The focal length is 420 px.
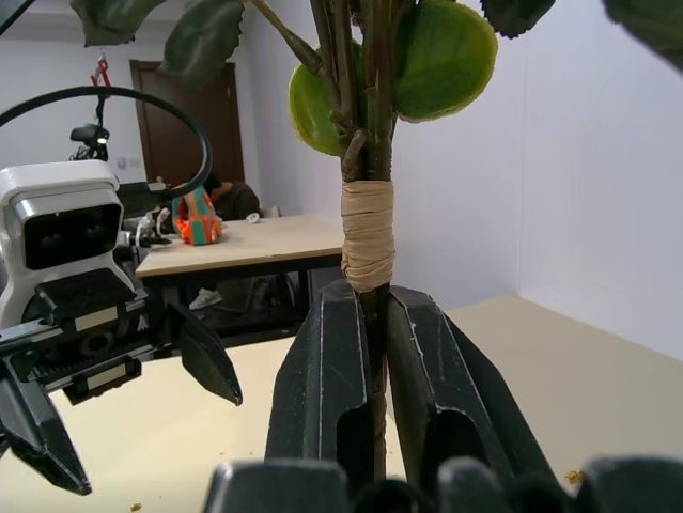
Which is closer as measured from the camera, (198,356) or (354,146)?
(354,146)

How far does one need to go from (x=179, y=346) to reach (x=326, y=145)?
0.572ft

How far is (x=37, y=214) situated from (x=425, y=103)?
185 millimetres

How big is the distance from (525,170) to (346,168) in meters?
0.75

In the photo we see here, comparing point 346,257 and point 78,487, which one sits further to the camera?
point 78,487

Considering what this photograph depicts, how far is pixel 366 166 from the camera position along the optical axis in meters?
0.09

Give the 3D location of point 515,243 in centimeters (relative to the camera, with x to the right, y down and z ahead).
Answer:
(32.6, -2.5, 79.4)

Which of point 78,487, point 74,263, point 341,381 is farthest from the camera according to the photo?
point 74,263

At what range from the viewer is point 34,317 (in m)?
0.20

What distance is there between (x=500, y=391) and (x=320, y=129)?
2.66 inches

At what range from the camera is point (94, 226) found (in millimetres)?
208

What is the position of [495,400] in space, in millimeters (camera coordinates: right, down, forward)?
(23, 22, 63)

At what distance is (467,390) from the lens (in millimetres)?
63

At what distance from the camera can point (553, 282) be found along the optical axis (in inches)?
28.68

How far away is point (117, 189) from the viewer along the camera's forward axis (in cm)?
22.5

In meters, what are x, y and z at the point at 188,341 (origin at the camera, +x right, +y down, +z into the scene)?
(-0.080, 0.045, 0.221)

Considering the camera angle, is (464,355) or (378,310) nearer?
(464,355)

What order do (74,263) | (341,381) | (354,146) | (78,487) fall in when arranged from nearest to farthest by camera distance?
(341,381)
(354,146)
(78,487)
(74,263)

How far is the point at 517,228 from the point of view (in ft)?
2.58

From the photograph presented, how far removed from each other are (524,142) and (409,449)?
78.8 cm

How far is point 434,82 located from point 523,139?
745 millimetres

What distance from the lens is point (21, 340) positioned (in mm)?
180

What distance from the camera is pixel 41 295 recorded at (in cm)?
19.3
